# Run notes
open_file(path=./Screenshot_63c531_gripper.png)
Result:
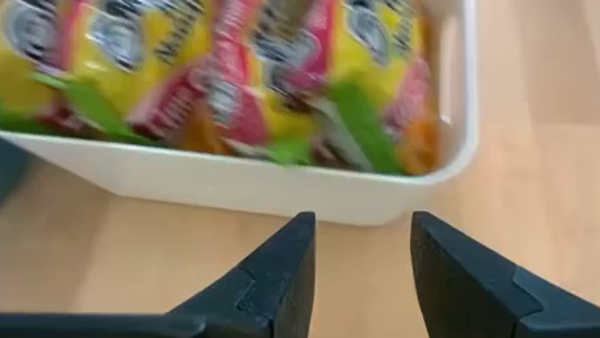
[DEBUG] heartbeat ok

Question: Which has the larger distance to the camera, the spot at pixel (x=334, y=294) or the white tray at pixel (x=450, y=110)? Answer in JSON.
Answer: {"value": "spot at pixel (x=334, y=294)"}

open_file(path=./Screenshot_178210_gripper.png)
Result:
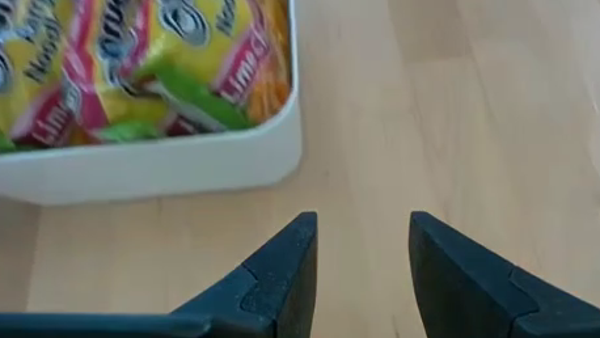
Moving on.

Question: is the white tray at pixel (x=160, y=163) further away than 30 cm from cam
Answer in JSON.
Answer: {"value": false}

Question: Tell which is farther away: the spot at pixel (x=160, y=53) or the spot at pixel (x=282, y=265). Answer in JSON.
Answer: {"value": "spot at pixel (x=160, y=53)"}

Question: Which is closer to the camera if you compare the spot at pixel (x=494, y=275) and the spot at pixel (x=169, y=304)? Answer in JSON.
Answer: {"value": "spot at pixel (x=494, y=275)"}

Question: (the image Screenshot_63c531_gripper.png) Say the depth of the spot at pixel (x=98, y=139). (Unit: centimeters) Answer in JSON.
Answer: {"value_cm": 17.6}

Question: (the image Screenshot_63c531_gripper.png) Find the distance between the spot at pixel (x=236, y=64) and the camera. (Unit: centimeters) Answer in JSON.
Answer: {"value_cm": 14.7}

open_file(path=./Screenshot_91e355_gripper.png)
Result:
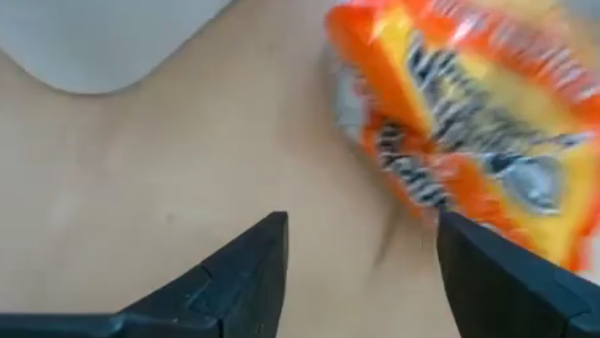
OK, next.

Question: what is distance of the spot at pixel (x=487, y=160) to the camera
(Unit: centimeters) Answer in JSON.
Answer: {"value_cm": 13.0}

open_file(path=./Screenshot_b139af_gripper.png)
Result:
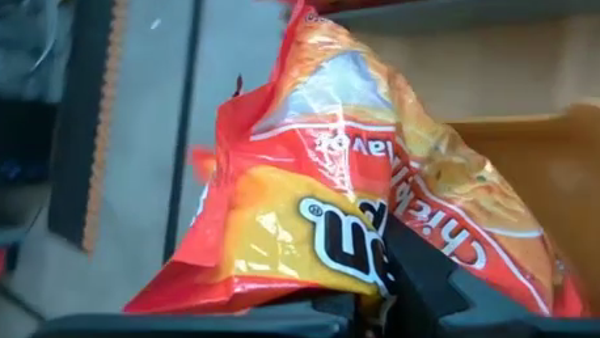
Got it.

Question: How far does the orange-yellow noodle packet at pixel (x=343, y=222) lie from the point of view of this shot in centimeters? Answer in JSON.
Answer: {"value_cm": 8.3}

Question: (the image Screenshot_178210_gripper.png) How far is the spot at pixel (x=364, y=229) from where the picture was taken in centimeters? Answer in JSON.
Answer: {"value_cm": 24.1}

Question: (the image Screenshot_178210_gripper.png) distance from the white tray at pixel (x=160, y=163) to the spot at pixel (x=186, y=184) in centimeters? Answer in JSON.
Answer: {"value_cm": 3.8}

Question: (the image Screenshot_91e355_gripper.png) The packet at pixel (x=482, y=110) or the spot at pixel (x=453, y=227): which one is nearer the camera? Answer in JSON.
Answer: {"value": "spot at pixel (x=453, y=227)"}

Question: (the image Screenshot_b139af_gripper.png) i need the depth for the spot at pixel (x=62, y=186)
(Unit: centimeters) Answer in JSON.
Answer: {"value_cm": 222.2}

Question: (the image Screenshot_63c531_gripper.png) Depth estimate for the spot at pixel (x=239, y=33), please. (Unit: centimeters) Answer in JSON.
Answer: {"value_cm": 15.4}

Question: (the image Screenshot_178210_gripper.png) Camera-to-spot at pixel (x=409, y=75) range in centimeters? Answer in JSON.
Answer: {"value_cm": 27.4}

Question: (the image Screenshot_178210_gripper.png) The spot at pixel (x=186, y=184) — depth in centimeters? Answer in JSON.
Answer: {"value_cm": 24.2}

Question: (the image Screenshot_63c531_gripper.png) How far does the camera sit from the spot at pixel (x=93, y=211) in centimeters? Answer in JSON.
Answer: {"value_cm": 23.7}

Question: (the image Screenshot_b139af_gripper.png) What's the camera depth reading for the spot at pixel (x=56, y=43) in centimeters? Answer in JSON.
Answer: {"value_cm": 233.7}

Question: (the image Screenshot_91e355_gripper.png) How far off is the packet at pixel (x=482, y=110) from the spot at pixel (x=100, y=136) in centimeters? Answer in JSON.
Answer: {"value_cm": 12.4}

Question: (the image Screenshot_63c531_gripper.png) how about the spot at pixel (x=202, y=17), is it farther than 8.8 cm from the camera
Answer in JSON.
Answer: {"value": true}

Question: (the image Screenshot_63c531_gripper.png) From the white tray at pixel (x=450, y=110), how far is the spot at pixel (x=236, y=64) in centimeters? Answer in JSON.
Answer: {"value_cm": 9.5}

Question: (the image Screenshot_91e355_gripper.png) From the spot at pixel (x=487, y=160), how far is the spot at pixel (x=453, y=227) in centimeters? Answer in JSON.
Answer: {"value_cm": 4.5}

